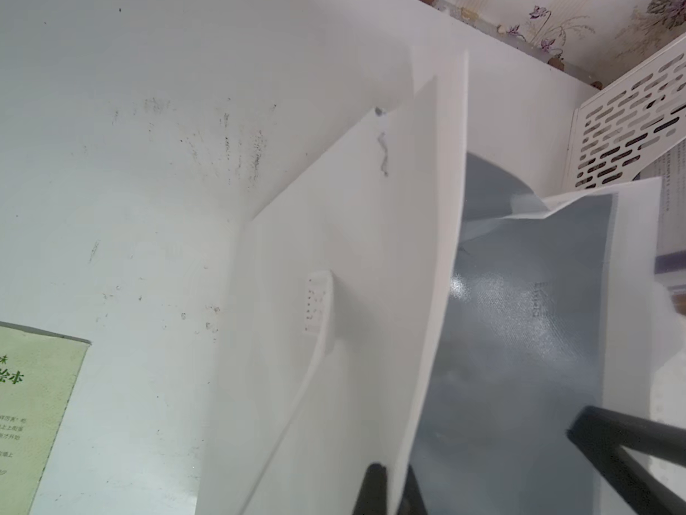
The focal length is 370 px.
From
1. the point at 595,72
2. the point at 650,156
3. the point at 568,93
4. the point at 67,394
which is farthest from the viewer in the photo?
the point at 595,72

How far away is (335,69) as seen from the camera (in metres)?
0.43

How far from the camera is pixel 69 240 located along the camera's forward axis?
0.35m

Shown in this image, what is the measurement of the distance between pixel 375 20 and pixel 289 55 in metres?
0.12

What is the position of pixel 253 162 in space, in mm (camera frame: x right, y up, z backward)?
(-85, 87, -388)

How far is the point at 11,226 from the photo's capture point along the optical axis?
0.34m

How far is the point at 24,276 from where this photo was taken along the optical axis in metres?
0.34

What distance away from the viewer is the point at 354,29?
1.443 feet

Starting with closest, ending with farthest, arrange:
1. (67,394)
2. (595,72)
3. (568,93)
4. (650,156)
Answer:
(67,394), (650,156), (568,93), (595,72)

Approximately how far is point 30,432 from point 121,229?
16.0 centimetres

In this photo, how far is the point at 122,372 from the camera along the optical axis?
336 mm

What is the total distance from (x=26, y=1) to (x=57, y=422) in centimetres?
33.9

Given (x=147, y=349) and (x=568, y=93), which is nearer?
(x=147, y=349)

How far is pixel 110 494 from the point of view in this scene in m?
0.32

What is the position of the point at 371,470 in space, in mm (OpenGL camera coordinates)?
(7, -48, -88)

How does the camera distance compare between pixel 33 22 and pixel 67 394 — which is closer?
pixel 67 394

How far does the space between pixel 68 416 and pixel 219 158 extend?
0.24 meters

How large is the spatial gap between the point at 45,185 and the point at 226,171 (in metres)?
0.14

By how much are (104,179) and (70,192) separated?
2.6 cm

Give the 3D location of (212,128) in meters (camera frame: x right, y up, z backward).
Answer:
(-0.123, 0.116, -0.386)

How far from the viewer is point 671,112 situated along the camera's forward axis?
34.6 centimetres

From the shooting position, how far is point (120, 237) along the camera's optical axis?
35.4cm

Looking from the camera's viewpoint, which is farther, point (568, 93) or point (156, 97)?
point (568, 93)
